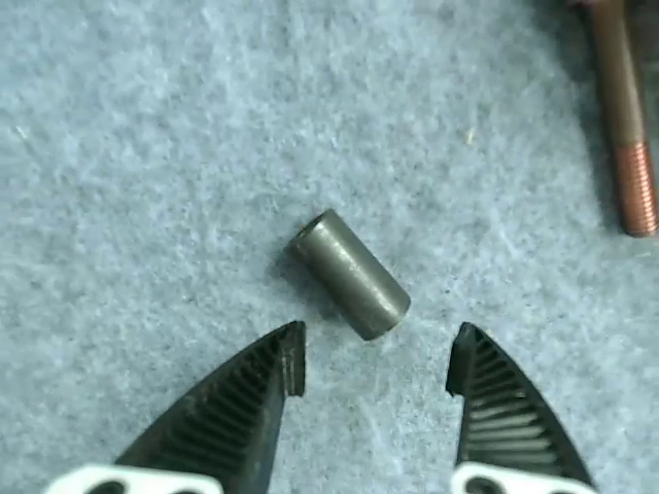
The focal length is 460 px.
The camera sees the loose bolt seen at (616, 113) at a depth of 124 millimetres.
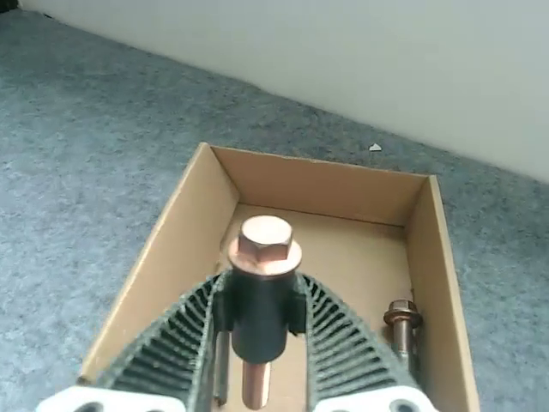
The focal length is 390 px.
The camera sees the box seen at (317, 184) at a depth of 264 millimetres.
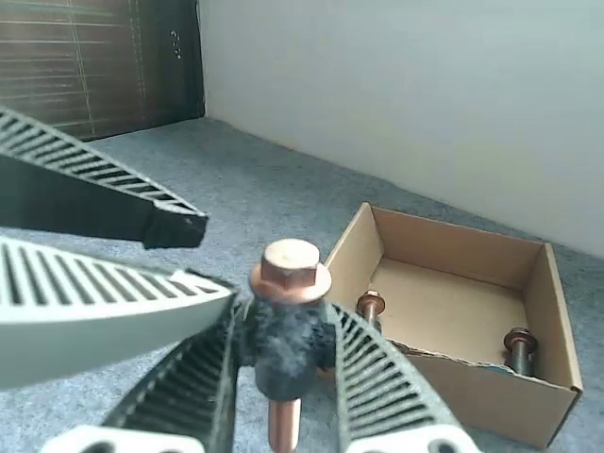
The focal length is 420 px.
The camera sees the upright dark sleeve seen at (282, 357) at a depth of 108 millimetres.
